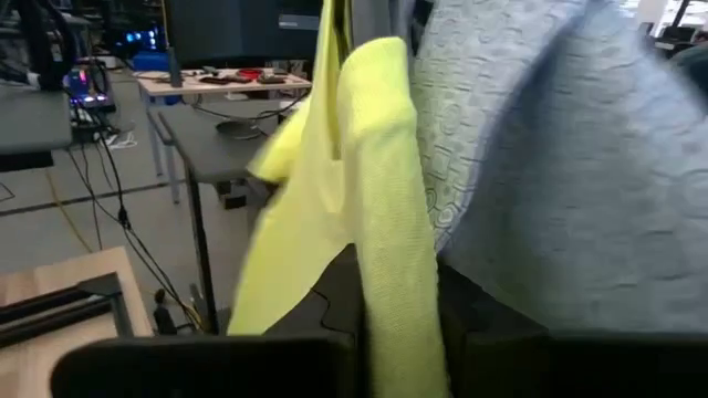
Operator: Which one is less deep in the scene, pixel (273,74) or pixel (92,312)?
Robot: pixel (92,312)
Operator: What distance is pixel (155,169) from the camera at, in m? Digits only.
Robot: 2.70
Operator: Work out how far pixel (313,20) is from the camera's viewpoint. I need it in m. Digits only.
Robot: 0.91
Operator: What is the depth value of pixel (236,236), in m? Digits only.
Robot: 2.06
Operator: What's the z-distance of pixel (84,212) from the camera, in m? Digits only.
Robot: 2.09
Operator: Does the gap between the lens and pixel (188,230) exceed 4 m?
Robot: no
